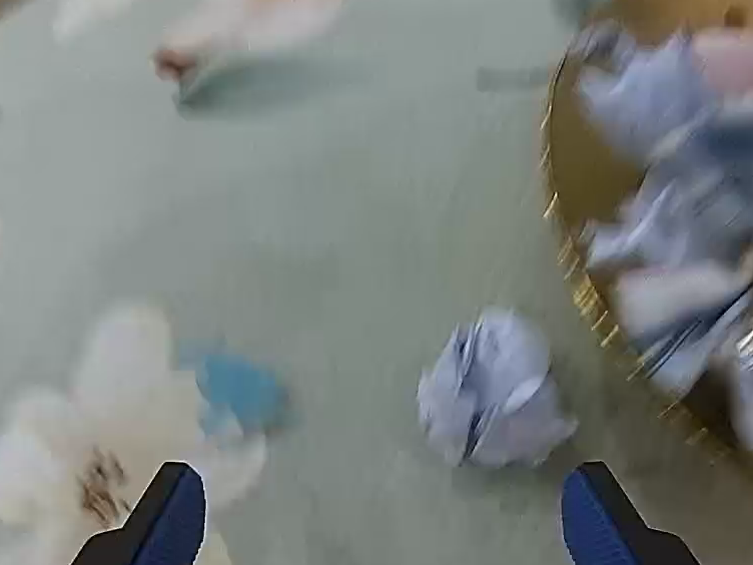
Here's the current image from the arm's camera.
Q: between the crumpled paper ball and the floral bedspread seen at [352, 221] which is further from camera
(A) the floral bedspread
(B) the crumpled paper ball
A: A
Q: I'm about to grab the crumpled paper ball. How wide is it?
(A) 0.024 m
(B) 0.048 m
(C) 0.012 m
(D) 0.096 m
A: B
